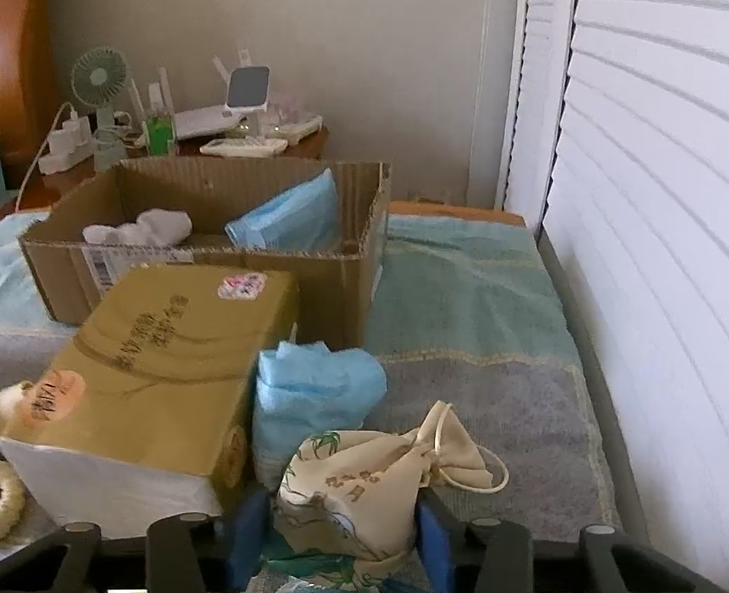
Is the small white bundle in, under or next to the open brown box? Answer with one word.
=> In
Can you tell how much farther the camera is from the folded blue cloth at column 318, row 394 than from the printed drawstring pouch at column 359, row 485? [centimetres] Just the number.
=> 6.6
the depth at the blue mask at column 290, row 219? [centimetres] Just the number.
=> 31.9
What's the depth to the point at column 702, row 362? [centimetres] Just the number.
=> 18.5
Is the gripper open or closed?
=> The gripper is open, with its fingers apart.
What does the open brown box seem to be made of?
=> Corrugated cardboard
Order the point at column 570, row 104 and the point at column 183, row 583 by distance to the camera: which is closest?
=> point at column 183, row 583
